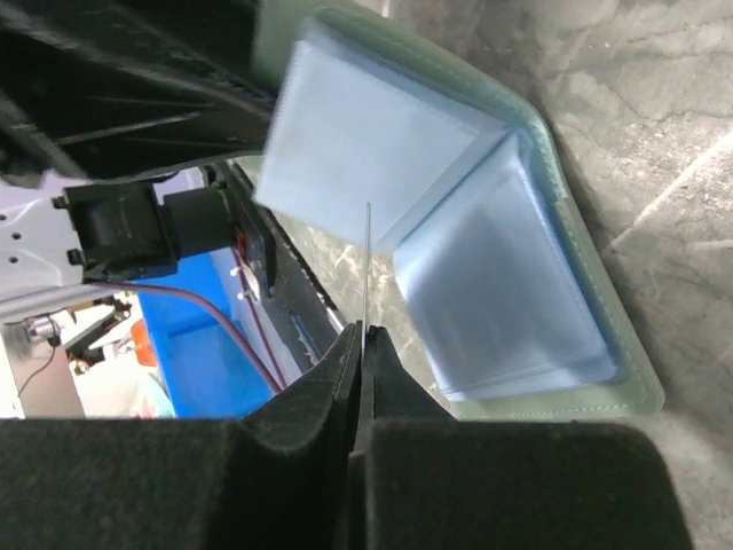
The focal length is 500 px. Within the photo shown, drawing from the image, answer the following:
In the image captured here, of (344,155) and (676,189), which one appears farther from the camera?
(344,155)

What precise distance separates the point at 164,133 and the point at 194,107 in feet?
0.07

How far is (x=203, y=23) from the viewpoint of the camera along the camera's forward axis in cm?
13.8

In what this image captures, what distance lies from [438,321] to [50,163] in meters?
0.14

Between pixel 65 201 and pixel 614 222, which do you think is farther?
pixel 65 201

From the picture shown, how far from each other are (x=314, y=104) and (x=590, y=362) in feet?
0.34

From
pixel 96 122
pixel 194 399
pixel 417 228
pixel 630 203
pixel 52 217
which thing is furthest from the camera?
pixel 194 399

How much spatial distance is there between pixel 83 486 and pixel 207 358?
663 mm

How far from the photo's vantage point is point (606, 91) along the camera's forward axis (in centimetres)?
11.5

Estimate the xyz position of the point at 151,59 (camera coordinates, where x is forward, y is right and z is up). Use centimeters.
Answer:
(12.7, -5.4, 5.5)

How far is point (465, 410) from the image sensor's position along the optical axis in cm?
19.3

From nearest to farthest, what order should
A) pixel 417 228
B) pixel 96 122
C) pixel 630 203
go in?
pixel 630 203, pixel 96 122, pixel 417 228

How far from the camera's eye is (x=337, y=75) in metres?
0.13

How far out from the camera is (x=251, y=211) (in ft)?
1.47

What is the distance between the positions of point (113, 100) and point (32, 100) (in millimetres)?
20

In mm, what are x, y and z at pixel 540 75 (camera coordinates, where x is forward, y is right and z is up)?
(131, 47, 54)

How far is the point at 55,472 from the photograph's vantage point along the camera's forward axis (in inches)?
1.25

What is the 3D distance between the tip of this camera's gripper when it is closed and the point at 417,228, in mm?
52

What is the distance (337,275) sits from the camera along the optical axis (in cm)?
31.4

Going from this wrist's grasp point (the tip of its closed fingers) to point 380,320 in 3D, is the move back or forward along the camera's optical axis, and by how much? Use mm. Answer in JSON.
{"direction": "forward", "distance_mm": 121}

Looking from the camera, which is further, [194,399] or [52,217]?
[194,399]

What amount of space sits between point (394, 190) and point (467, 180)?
26 millimetres

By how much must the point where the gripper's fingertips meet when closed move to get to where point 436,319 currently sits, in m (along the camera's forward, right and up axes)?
(0.041, 0.027, 0.001)

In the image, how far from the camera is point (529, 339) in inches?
5.79

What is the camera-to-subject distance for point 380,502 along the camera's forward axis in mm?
30

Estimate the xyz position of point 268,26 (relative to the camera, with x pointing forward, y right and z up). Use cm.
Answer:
(14.7, -2.9, 7.3)

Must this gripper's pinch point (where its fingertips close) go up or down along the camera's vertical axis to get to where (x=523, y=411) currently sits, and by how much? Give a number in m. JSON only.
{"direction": "down", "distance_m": 0.028}
